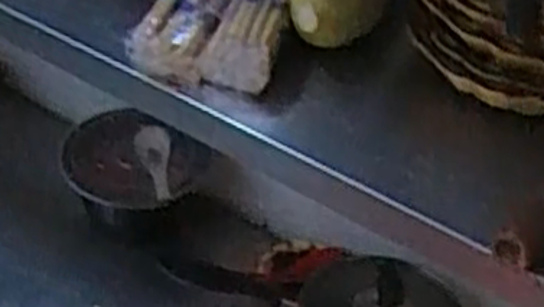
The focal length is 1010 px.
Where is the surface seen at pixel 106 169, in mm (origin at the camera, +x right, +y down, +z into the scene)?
(-183, 18, 1111)

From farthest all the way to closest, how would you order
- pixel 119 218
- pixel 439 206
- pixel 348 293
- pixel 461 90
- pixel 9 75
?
pixel 9 75, pixel 119 218, pixel 348 293, pixel 461 90, pixel 439 206

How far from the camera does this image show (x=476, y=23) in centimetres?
65.0

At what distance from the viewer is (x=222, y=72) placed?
0.69 meters

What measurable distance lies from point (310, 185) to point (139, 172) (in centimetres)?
45.9

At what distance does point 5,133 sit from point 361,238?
17.72 inches

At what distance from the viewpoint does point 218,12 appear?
0.69m

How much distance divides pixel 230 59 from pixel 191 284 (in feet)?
1.33

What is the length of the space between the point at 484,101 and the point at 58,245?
58.0cm

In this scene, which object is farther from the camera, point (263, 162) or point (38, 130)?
point (38, 130)

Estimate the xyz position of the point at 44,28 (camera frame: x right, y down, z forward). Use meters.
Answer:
(-0.170, -0.094, 0.747)

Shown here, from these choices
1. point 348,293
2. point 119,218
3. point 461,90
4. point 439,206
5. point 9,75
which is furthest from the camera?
point 9,75

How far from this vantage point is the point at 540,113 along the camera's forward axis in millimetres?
657

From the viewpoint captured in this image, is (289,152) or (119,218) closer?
(289,152)

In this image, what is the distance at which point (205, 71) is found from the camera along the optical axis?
27.19 inches

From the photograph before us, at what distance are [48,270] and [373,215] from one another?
1.756 feet

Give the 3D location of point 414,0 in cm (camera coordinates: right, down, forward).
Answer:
(9.4, -10.1, 66.5)

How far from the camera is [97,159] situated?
3.677 feet

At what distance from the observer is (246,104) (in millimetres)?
688

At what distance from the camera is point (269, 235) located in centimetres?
113.4

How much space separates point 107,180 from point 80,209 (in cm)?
4.5

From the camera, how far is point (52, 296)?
106.6cm

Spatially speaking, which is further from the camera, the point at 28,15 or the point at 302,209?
the point at 302,209
